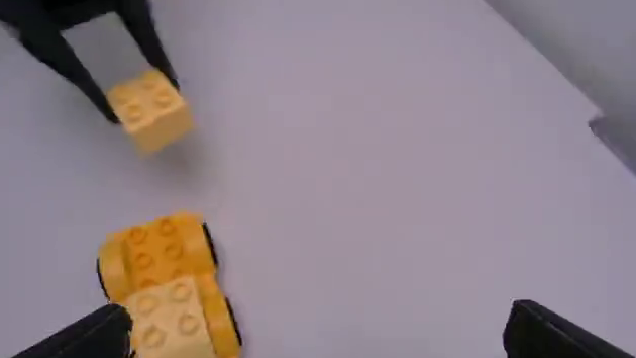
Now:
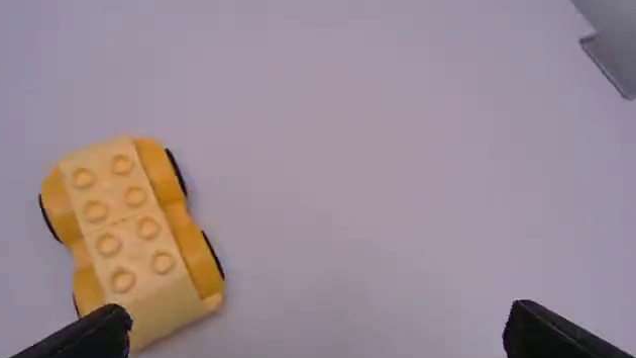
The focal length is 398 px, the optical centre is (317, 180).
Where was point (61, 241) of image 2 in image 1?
[109, 298]
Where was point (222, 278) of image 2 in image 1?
[239, 343]
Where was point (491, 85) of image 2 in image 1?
[500, 171]
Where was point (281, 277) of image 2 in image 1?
[292, 344]
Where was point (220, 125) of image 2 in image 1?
[250, 202]
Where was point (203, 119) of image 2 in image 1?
[236, 197]
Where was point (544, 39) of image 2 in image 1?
[555, 129]
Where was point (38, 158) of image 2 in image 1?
[99, 224]
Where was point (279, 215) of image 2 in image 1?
[295, 286]
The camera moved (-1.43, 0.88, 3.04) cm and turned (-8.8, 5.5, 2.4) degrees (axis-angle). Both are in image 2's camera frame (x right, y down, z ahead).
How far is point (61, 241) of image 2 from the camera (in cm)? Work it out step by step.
In image 1: (109, 298)
Lens distortion: small
Without the rotation = (109, 298) rotated by (8.8, -5.5, -2.4) degrees = (70, 248)
Disparity in x = 70 − 61 = 9 px, too small to triangulate
Estimated depth ≈ 17.9 cm
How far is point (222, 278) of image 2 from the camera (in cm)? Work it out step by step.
In image 1: (239, 343)
Lens distortion: small
Without the rotation = (239, 343) rotated by (8.8, -5.5, -2.4) degrees = (209, 282)
Disparity in x = 209 − 222 = -13 px
Pixels from centre = 209 − 317 = -108 px
Depth = (focal length × move right − pixels from centre × move ahead) ÷ disparity = (398 × (-1.43) − (-108) × 3.04) ÷ (-13) = (-569.14 − (-328.32)) ÷ (-13) = -240.82 ÷ (-13) = 18.5 cm
